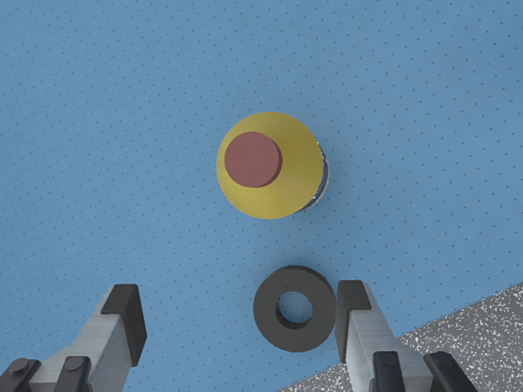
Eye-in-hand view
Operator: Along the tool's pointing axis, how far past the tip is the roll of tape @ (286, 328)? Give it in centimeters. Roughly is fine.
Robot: Roughly 14 cm.
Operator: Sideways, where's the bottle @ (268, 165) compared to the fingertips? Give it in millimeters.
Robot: My estimate is 12 mm right.
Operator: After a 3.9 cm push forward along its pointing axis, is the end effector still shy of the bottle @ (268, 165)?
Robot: yes
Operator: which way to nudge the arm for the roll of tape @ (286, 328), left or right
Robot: Right, I think.
